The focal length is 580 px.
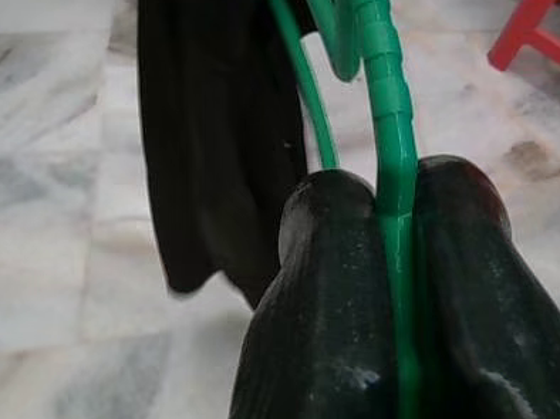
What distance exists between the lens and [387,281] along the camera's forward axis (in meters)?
0.07

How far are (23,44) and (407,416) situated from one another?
4.232ft

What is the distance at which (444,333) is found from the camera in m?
0.06

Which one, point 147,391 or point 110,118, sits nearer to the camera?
point 147,391

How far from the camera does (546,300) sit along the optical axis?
0.06 metres

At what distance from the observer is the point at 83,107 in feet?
3.68

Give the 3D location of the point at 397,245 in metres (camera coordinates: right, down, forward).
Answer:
(0.016, 0.005, 0.077)

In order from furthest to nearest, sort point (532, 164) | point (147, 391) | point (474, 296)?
point (532, 164)
point (147, 391)
point (474, 296)

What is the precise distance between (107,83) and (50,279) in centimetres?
40.0

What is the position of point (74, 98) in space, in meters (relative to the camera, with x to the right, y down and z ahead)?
(-0.389, -0.213, 1.130)

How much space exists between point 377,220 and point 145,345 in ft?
2.93

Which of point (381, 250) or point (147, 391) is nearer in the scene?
point (381, 250)

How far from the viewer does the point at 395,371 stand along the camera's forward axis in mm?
61

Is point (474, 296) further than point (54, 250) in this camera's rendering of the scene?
No

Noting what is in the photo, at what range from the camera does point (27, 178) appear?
1053 millimetres

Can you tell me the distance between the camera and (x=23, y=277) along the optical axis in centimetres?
97.2

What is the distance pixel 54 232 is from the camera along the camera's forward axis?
39.64 inches

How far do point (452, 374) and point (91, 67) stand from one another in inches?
47.59

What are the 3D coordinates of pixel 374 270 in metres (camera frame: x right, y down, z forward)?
(0.011, 0.007, 0.067)

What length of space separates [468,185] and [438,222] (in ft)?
0.04

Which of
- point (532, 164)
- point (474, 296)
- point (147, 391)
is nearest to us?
point (474, 296)

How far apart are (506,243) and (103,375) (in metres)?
0.91

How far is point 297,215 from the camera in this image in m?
0.08
